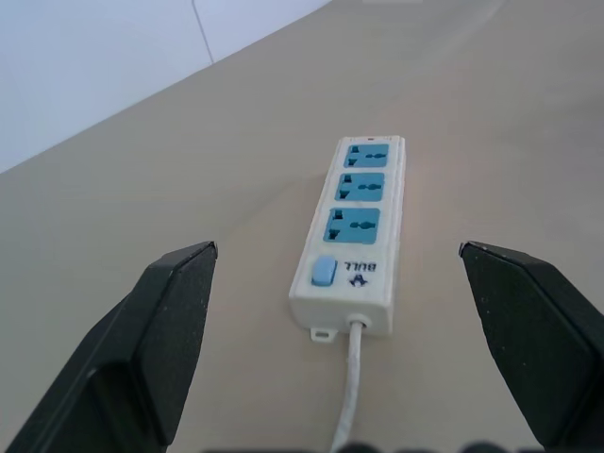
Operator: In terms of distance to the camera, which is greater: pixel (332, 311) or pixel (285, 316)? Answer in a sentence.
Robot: Of pixel (332, 311) and pixel (285, 316), the one sitting further away is pixel (285, 316).
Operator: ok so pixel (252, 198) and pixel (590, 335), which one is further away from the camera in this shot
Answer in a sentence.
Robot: Of pixel (252, 198) and pixel (590, 335), the more distant from the viewpoint is pixel (252, 198).
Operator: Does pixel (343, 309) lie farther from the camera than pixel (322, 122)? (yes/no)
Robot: no
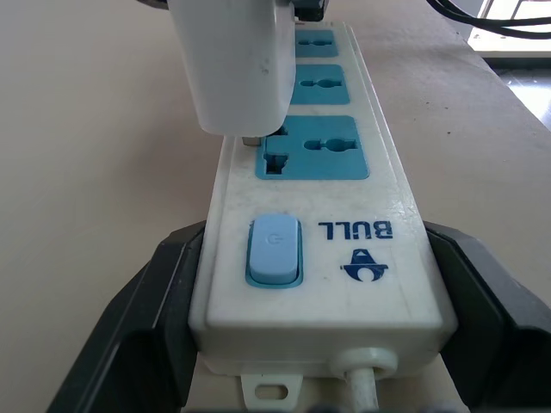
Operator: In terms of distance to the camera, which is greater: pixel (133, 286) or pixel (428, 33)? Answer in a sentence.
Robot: Of pixel (133, 286) and pixel (428, 33), the one sitting further away is pixel (428, 33).
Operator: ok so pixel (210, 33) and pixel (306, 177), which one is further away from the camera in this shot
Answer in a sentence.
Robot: Of pixel (210, 33) and pixel (306, 177), the more distant from the viewpoint is pixel (306, 177).
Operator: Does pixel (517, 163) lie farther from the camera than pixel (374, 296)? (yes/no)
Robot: yes
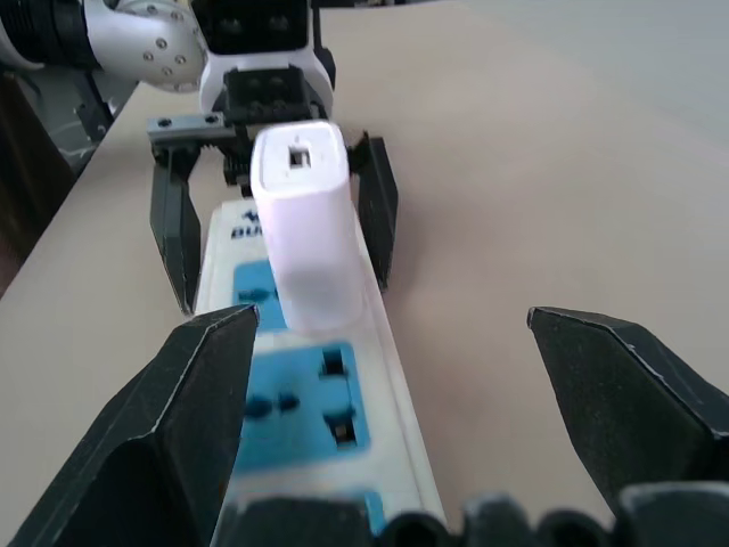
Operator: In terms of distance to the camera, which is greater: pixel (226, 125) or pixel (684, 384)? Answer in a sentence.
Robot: Of pixel (226, 125) and pixel (684, 384), the one sitting further away is pixel (226, 125).
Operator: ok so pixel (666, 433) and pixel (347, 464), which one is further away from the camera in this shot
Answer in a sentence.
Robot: Of pixel (666, 433) and pixel (347, 464), the more distant from the viewpoint is pixel (347, 464).
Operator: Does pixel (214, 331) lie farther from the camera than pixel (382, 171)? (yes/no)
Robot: no
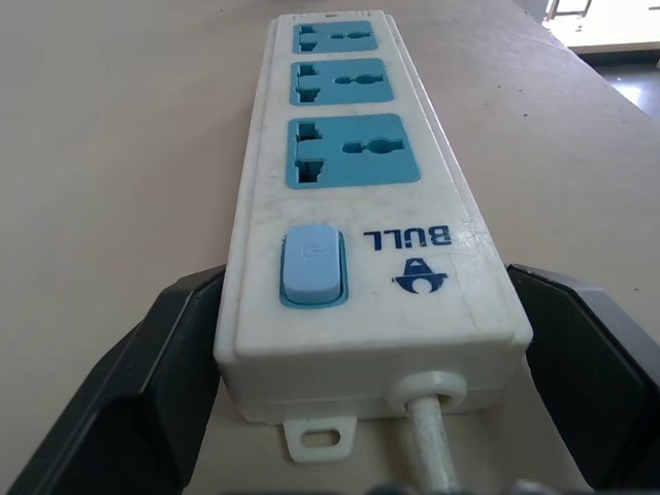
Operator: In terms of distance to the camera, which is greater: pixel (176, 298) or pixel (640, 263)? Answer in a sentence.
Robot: Of pixel (176, 298) and pixel (640, 263), the one sitting further away is pixel (640, 263).
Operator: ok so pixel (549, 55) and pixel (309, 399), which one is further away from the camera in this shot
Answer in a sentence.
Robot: Of pixel (549, 55) and pixel (309, 399), the more distant from the viewpoint is pixel (549, 55).
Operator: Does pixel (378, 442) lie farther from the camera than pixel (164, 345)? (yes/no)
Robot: yes
